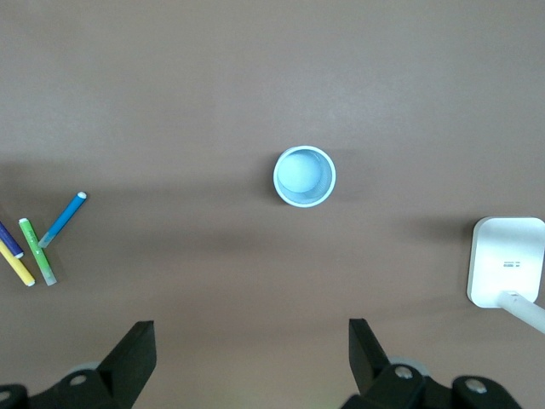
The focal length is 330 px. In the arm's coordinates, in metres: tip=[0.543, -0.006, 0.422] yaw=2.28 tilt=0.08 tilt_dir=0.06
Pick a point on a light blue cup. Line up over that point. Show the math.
Light blue cup: at (303, 176)
Where the gripper would land: (277, 196)
Offset right in the image ≈ 0.046 m
Offset up in the image ≈ 0.035 m
Image right, in the arm's axes = (cos(yaw), sin(yaw)) = (cos(2.28), sin(2.28)) = (-0.651, 0.759)
Image up, in the arm's axes = (-sin(yaw), cos(yaw)) = (-0.759, -0.651)
Move = offset right × image right + offset up × image up = 0.046 × (-0.651, 0.759) + 0.035 × (-0.759, -0.651) = (-0.057, 0.012) m
New position = tip + move = (0.543, -0.006) + (-0.057, 0.012) = (0.486, 0.006) m
Distance to move = √((-0.057)² + 0.012²) = 0.058 m
Lined up to begin with (within 0.02 m)? 0.058 ≥ 0.02, so no
